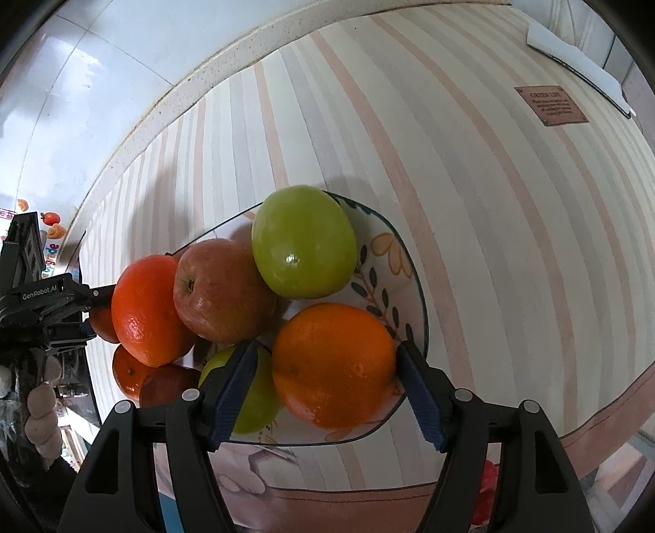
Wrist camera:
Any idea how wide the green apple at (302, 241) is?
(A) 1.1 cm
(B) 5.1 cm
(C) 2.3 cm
B
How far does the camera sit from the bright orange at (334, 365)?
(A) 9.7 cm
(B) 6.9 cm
A
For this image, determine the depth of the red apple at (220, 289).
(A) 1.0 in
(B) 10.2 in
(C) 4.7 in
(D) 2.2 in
C
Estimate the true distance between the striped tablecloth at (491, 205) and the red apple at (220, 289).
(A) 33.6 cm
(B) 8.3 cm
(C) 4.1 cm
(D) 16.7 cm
D
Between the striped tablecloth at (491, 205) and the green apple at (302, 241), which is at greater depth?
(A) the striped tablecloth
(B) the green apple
A
